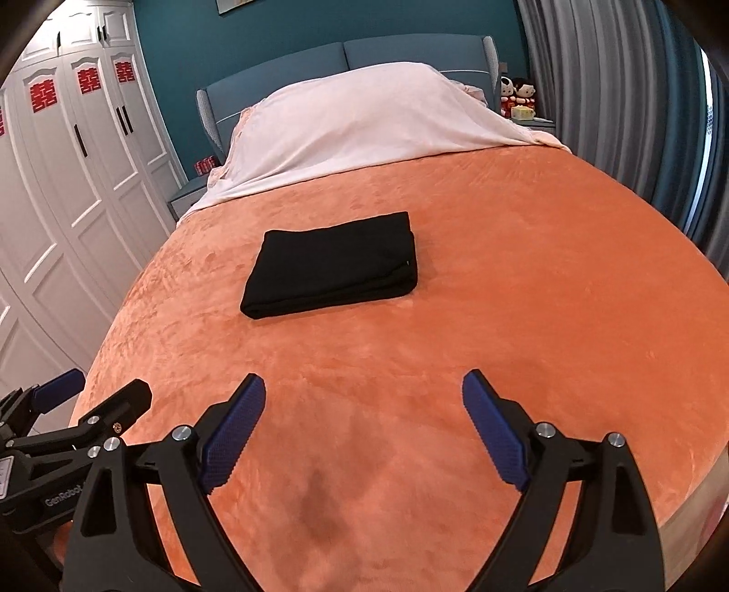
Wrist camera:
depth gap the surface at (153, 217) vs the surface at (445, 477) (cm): 119.6
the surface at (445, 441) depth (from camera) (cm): 26.6
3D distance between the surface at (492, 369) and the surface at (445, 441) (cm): 10.9
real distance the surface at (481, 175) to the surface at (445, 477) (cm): 77.8
